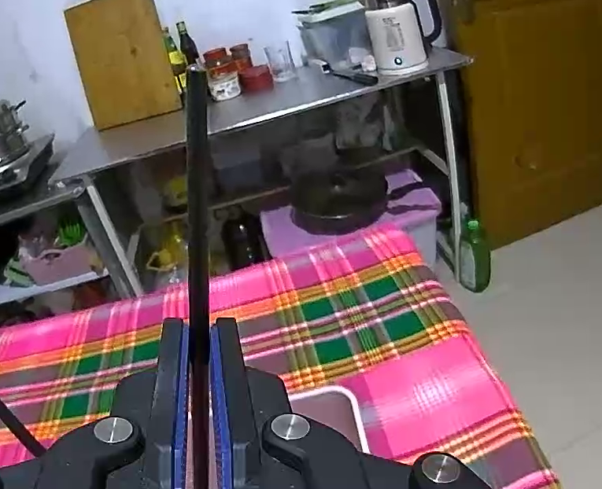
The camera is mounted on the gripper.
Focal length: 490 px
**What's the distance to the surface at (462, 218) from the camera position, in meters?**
1.486

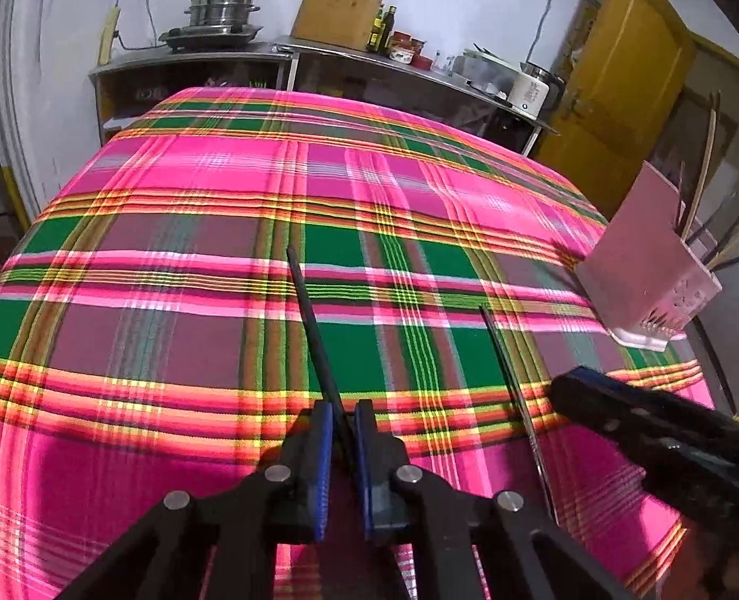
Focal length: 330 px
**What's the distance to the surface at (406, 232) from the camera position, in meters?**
0.228

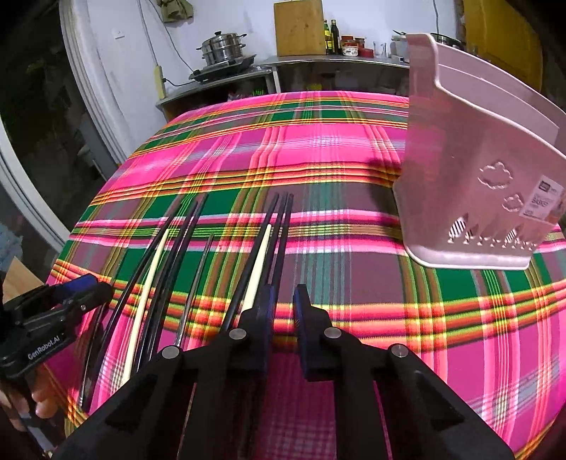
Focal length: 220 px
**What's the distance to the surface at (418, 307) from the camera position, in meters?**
0.111

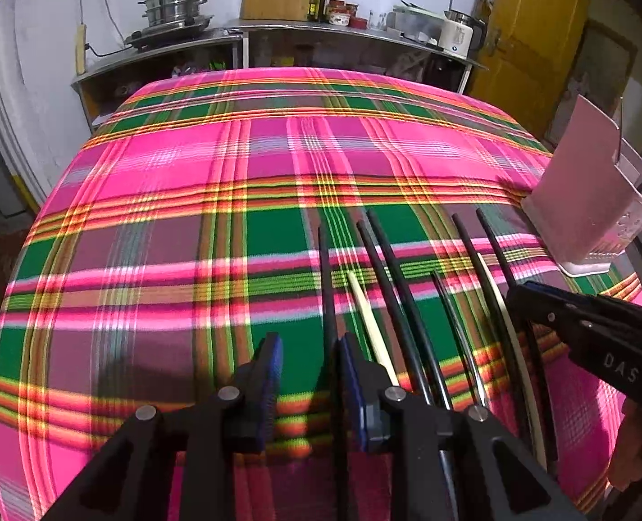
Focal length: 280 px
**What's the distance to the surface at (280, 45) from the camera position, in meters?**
1.037

